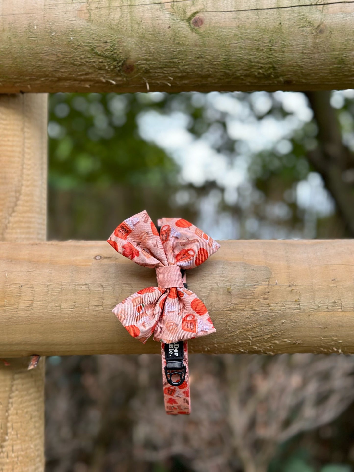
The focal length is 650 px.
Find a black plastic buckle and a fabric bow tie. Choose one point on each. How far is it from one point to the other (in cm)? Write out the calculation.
Black plastic buckle: pixel (174, 363), depth ≈ 50.3 cm
Fabric bow tie: pixel (171, 289), depth ≈ 51.4 cm
Offset in the image plane ≈ 5.7 cm
Depth offset = 51.4 - 50.3 = 1.1 cm
Straight-line distance = √(offset in the image plane² + depth offset²) = √(5.7² + 1.1²) = 5.8 cm
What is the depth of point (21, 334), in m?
0.526
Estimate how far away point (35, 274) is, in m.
0.529
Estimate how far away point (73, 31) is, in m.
0.528
